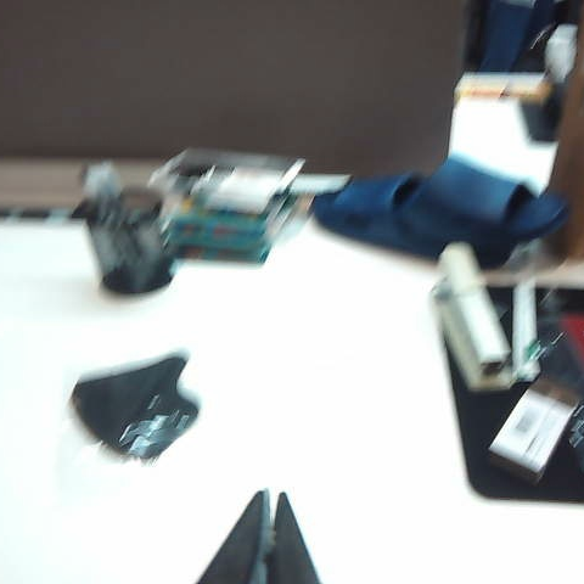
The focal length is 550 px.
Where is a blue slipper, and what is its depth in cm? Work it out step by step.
Location: (410, 213)
Edge pixels: (428, 256), (453, 156)
Size in the image = √((453 - 428)² + (256 - 156)²) = 103 px
Actual size ≈ 12.0 cm
Depth = focal length · actual size / size in the image = 550 · 12.0 / 103 = 64.1 cm
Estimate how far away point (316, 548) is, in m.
0.372
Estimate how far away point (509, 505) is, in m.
0.396
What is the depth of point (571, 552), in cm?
36.6
